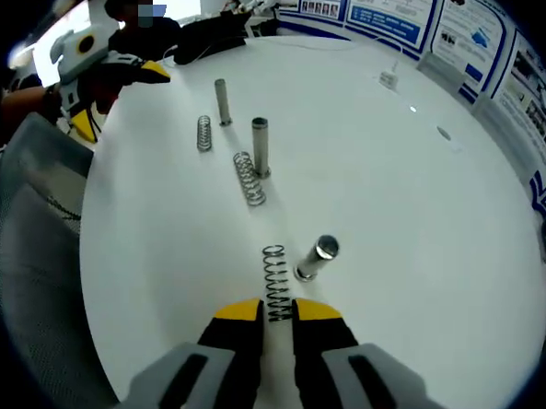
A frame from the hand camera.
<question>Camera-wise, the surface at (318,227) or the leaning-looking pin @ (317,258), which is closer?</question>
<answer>the leaning-looking pin @ (317,258)</answer>
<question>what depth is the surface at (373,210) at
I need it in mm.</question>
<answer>160 mm</answer>
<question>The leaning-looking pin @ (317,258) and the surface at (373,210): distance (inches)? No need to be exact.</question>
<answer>4 in</answer>
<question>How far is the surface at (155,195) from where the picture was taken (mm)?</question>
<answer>164 mm</answer>
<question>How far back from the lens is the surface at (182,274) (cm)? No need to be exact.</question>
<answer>13 cm</answer>
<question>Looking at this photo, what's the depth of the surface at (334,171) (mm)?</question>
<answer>181 mm</answer>
